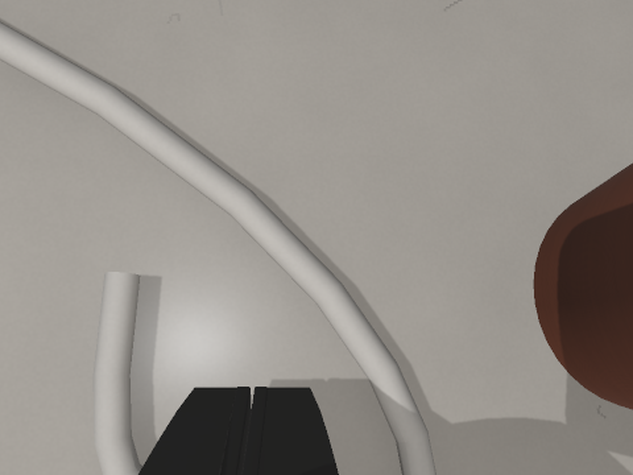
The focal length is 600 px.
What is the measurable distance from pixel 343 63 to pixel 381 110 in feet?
0.046

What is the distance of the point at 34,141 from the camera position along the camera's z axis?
0.122m

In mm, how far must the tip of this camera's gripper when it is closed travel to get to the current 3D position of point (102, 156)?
60

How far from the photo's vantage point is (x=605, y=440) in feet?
0.438

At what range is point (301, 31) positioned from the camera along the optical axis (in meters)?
0.138

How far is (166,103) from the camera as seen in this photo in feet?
0.423

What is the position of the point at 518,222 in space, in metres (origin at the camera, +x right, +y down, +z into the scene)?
(0.047, -0.004, 0.140)

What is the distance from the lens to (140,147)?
12.3 centimetres

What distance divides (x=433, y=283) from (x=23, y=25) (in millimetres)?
104

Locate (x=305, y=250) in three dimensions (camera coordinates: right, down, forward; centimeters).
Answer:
(-0.2, 0.3, 12.3)

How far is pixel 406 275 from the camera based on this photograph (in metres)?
0.132

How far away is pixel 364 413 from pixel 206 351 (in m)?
0.035

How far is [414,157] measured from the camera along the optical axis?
138mm

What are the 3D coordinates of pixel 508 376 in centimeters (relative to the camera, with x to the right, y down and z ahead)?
(4.2, 3.1, 13.2)

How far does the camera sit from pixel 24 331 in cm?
11.5

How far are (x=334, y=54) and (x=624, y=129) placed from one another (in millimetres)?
75

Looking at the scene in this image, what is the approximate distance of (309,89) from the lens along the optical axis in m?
0.136

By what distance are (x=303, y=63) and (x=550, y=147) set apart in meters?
0.063

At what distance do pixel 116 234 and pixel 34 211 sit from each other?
0.016 m
